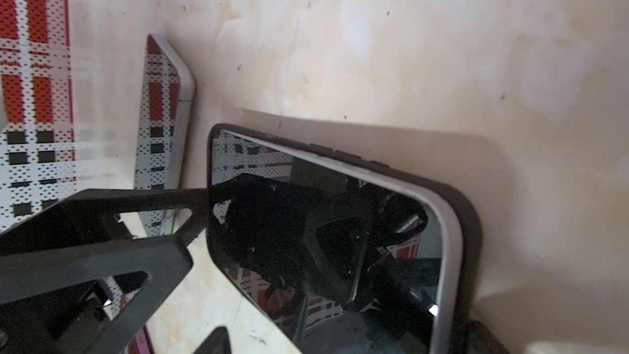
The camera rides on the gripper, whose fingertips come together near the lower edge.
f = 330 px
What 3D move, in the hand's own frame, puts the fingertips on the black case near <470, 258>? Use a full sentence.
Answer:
The fingertips will meet the black case near <470, 258> after a gripper-frame move of 35mm right, 25mm up and 7mm forward.
